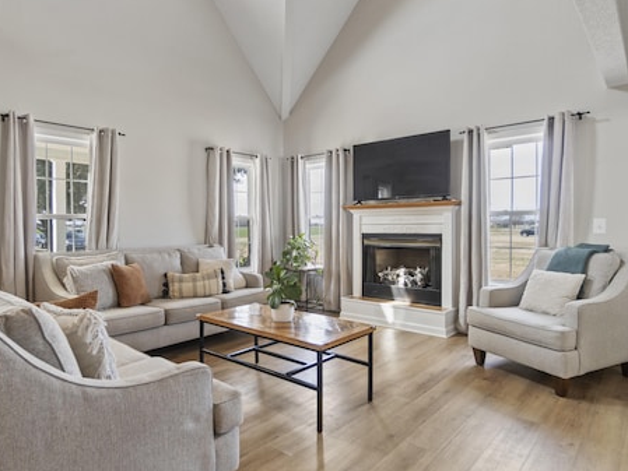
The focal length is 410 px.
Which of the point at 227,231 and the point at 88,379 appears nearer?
the point at 88,379

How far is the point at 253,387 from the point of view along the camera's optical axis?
9.80 feet

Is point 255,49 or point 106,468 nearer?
point 106,468

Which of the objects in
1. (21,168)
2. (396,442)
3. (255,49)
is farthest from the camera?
(255,49)

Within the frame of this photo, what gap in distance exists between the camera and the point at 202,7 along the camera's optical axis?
513 cm

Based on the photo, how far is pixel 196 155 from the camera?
507 cm

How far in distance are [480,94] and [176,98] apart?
11.2 feet

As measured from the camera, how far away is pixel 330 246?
558 cm

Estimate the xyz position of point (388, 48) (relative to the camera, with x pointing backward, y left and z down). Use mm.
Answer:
(-5183, -896, -2299)

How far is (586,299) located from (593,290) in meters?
0.25

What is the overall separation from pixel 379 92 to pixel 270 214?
2.15 metres

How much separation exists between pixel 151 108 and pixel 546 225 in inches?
169

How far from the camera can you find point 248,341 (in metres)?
4.07

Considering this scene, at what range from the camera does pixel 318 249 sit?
6000mm

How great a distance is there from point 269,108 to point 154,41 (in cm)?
186

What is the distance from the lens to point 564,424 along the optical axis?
253cm

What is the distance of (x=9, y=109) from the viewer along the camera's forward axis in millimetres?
3537

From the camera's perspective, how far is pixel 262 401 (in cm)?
276

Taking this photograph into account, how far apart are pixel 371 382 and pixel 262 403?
2.43 ft

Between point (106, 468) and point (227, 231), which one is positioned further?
point (227, 231)

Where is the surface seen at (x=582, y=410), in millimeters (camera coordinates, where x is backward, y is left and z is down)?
(-2721, -1713, 1122)

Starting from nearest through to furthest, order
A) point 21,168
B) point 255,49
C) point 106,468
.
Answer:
1. point 106,468
2. point 21,168
3. point 255,49

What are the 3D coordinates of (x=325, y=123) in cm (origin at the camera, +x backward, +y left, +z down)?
(-579, -14, -155)
